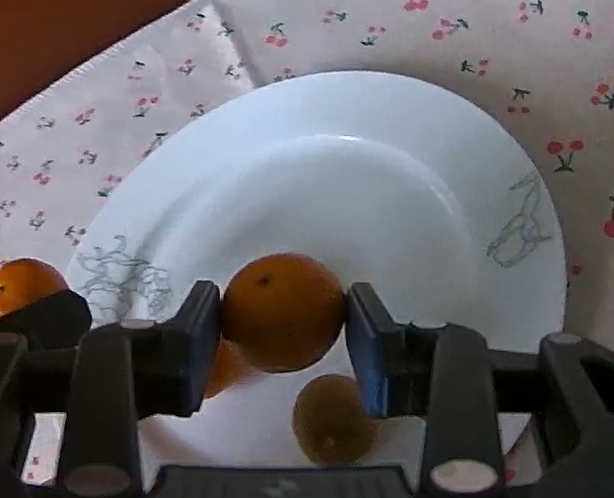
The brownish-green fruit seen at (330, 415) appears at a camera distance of 7 inches.
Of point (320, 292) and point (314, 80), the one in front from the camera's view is point (320, 292).
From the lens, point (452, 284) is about 8 inches away.
